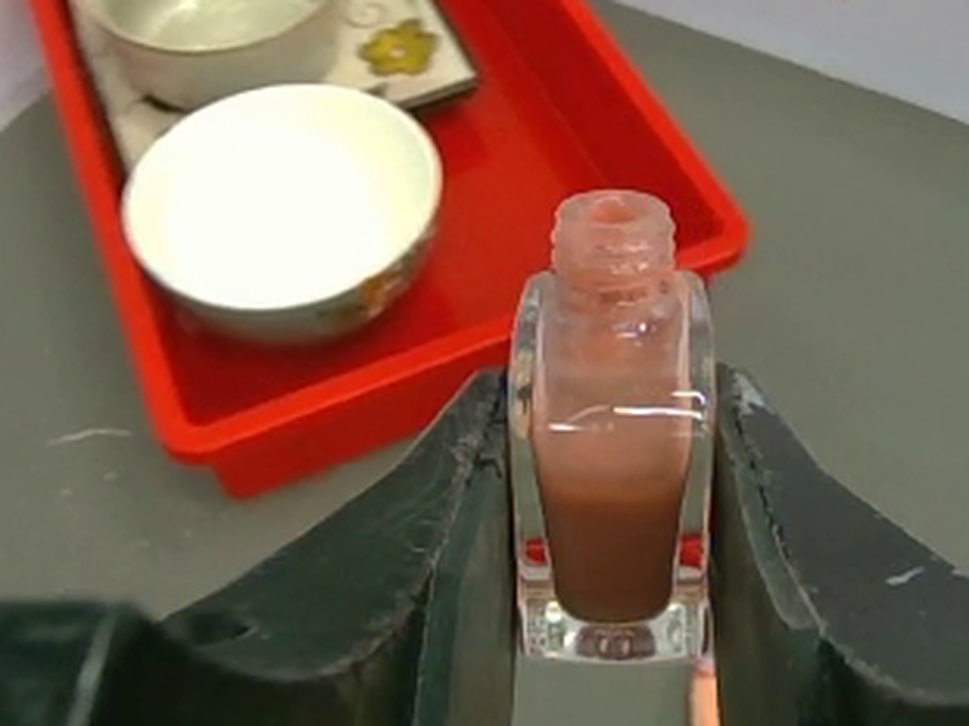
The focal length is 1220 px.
If the arm's fingers were set just wide enough for the bottle at pixel 609,363, would they be too wide for the white bowl at pixel 285,207?
no
Would panning the wrist camera slightly right bring the white bowl at pixel 285,207 nearer the image centre?
no
Compared with the white bowl at pixel 285,207, is the bottle at pixel 609,363 the object that calls for a narrower grip from the robot hand?
yes
